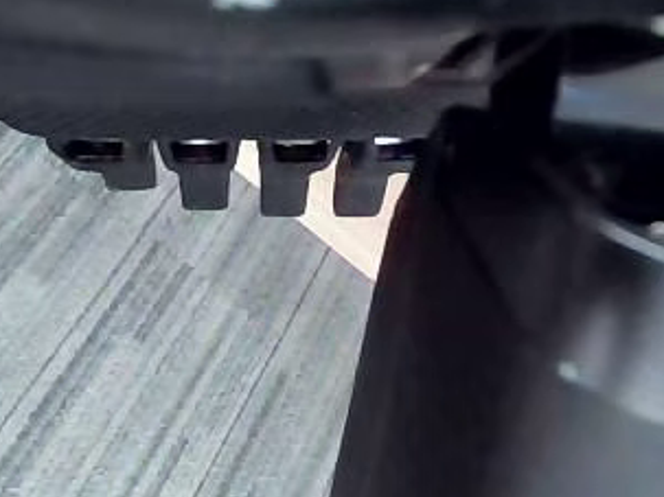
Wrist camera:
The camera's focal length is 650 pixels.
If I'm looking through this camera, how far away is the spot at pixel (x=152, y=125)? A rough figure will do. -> Approx. 0.08 m.
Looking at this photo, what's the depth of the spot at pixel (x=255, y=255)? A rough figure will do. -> Approx. 0.71 m.
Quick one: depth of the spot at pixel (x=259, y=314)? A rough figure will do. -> Approx. 0.70 m.
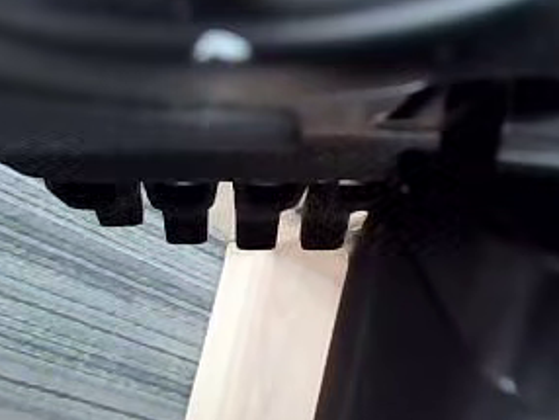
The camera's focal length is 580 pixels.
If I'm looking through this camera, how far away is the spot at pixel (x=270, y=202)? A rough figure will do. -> Approx. 0.12 m.
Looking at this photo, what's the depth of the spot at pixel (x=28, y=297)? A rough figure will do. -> Approx. 0.50 m.
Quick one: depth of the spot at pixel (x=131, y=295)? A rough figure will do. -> Approx. 0.57 m.
